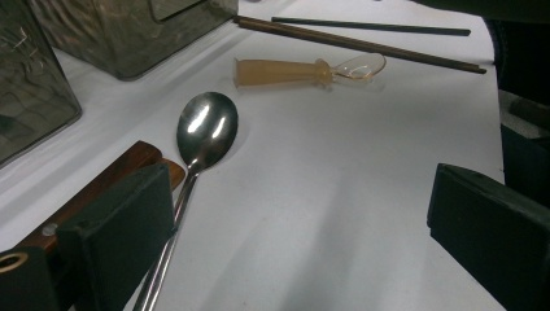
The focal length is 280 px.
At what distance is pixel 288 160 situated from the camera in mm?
178

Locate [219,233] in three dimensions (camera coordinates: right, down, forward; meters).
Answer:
(-0.028, 0.039, 0.142)

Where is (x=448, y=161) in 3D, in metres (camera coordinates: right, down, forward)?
(0.121, 0.004, 0.196)

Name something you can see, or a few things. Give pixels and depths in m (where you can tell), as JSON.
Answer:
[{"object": "wooden-handled utensil", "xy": [110, 182]}, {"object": "brown chopstick", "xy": [363, 44], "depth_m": 0.282}, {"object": "amber plastic spoon", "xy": [286, 71], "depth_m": 0.221}, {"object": "steel spoon", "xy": [209, 130], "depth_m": 0.168}]

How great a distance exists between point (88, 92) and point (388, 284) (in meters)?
0.22

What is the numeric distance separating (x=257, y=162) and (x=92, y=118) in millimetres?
110

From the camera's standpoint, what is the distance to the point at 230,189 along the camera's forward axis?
0.522 ft

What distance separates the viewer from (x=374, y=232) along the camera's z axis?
153 mm

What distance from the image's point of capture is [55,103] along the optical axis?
0.16 meters

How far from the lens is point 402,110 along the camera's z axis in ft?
0.74

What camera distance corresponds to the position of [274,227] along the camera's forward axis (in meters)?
0.15

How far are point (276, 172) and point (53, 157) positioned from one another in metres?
0.13

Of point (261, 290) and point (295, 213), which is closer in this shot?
point (261, 290)

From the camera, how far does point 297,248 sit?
0.14 meters

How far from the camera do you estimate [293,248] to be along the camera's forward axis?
5.60 inches

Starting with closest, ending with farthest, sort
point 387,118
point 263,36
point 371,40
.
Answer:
point 387,118 < point 263,36 < point 371,40

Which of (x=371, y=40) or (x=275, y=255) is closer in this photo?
(x=275, y=255)

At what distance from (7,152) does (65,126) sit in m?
0.03
